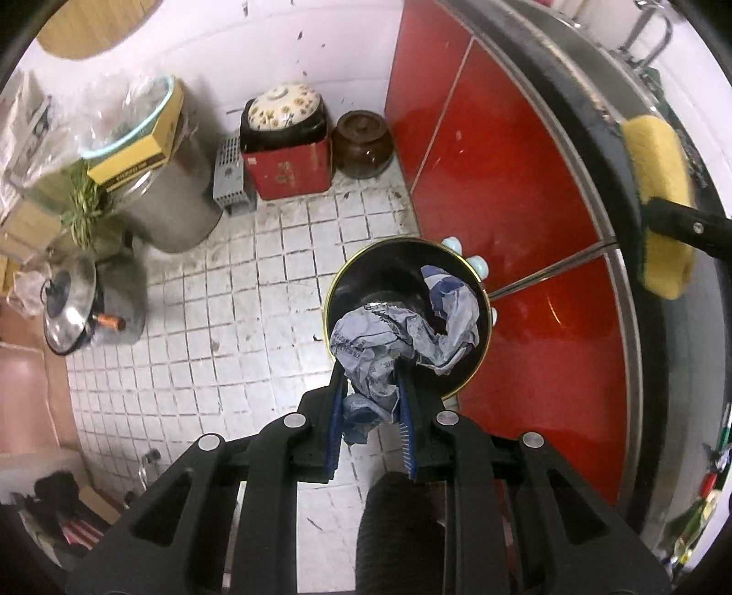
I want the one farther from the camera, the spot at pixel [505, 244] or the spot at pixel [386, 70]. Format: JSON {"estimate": "spot at pixel [386, 70]"}
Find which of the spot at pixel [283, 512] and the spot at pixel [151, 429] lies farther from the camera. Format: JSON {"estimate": "spot at pixel [151, 429]"}
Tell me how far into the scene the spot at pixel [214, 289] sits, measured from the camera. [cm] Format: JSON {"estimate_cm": 83.4}
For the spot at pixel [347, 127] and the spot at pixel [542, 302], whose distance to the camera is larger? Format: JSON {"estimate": "spot at pixel [347, 127]"}
